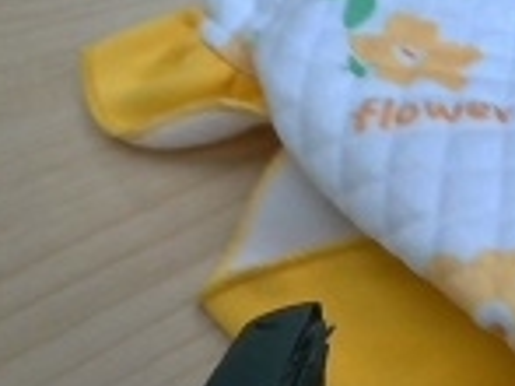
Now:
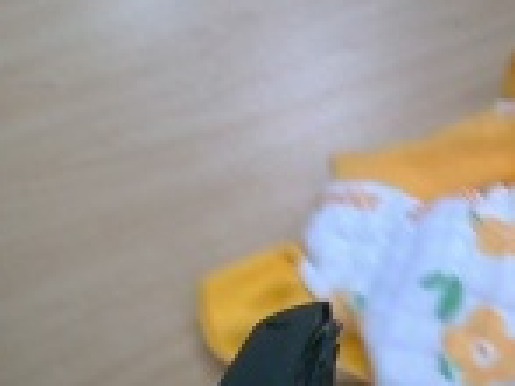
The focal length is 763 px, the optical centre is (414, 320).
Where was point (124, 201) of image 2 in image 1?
[69, 40]
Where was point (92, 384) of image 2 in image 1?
[10, 267]
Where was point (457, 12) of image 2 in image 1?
out of view
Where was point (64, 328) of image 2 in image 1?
out of view
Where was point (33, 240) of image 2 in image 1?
out of view
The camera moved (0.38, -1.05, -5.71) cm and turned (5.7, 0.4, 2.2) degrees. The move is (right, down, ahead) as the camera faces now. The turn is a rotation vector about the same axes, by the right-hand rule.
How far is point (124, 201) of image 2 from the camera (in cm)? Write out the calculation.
In image 1: (69, 40)
Lens distortion: small
Corrected for the turn = (69, 40) rotated by (-5.7, -0.4, -2.2) degrees = (64, 136)
Disparity in y = 136 - 201 = -65 px
Pixels from centre = 136 - 320 = -184 px
Depth = (focal length · move down - pixels from centre · move ahead) / disparity = (763 · (-1.05) - (-184) · (-5.71)) / (-65) = (-801.15 - 1050.64) / (-65) = -1851.79 / (-65) = 28.5 cm
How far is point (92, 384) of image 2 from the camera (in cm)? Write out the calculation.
In image 1: (10, 267)
Lens distortion: small
Corrected for the turn = (10, 267) rotated by (-5.7, -0.4, -2.2) degrees = (3, 359)
Disparity in x = 3 - 92 = -89 px
Pixels from centre = 3 - 414 = -411 px
Depth = (focal length · move right - pixels from centre · move ahead) / disparity = (763 · 0.38 - (-411) · (-5.71)) / (-89) = (289.94 - 2346.81) / (-89) = -2056.87 / (-89) = 23.1 cm
